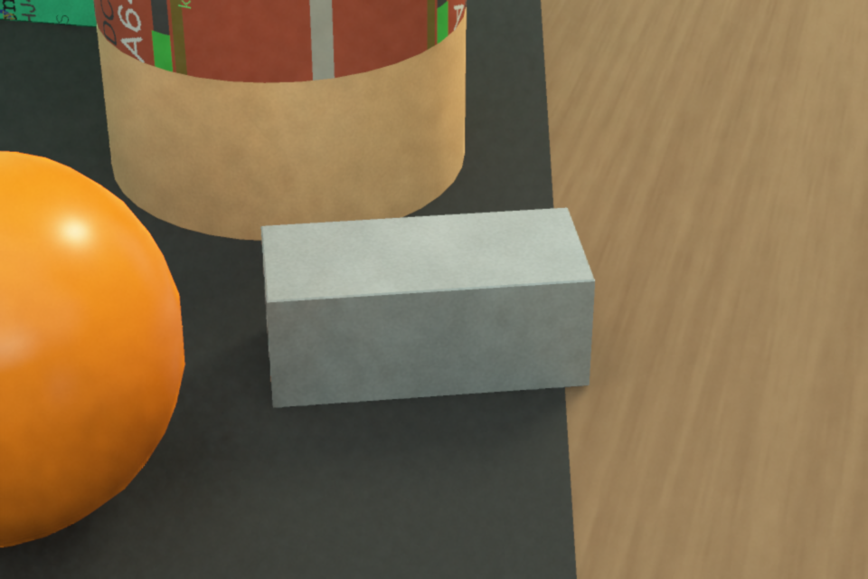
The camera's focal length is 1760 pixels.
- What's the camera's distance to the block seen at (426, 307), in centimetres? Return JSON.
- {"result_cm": 34.2}
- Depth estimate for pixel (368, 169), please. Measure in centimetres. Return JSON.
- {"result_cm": 40.2}
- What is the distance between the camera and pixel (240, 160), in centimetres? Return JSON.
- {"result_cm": 39.5}
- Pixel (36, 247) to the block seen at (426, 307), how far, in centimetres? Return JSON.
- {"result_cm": 8.6}
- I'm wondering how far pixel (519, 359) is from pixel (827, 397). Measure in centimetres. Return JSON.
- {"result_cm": 6.3}
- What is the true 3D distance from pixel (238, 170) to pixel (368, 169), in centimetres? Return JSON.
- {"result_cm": 3.0}
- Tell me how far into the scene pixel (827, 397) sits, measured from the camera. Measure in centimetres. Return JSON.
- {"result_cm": 35.5}
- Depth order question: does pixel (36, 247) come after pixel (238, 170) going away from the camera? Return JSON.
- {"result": false}
